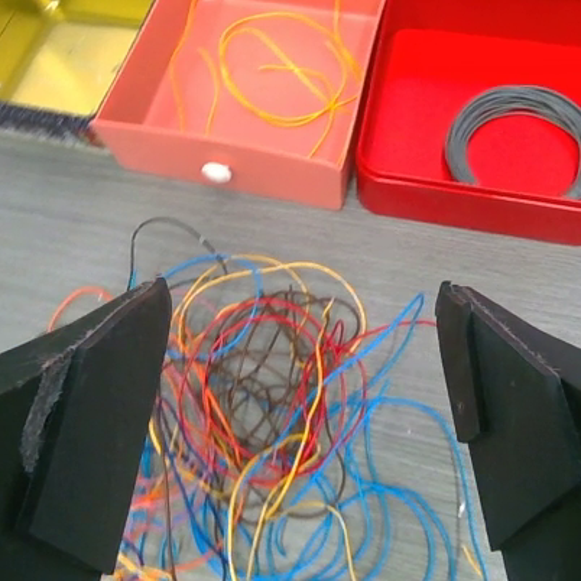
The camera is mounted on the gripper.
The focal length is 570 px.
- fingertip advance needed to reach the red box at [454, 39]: 358 millimetres
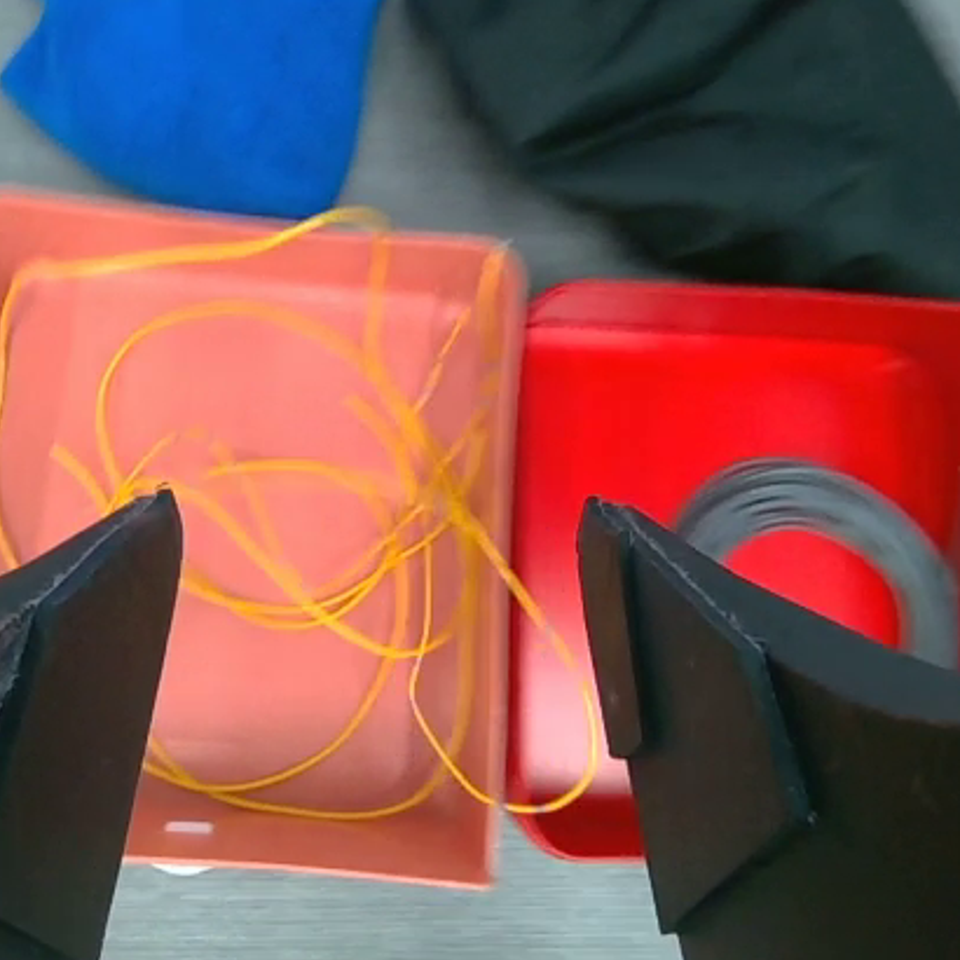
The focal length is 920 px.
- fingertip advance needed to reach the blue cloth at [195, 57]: 229 millimetres
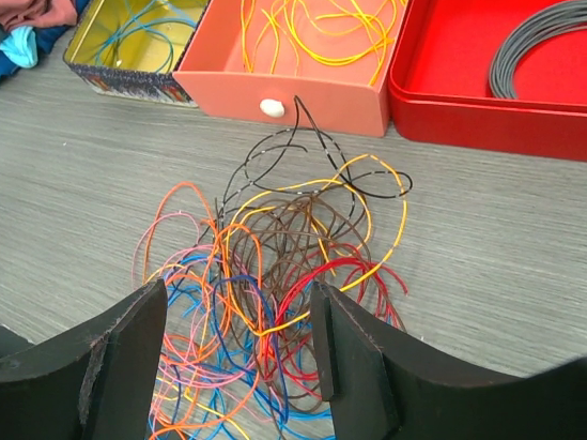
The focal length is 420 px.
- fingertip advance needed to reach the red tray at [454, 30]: 280 millimetres
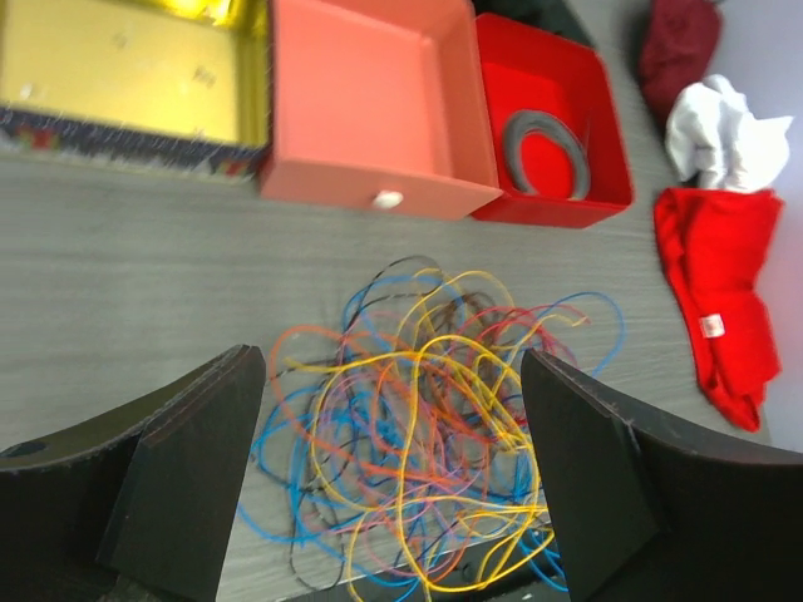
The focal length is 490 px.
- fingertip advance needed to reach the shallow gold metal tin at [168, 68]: 279 millimetres
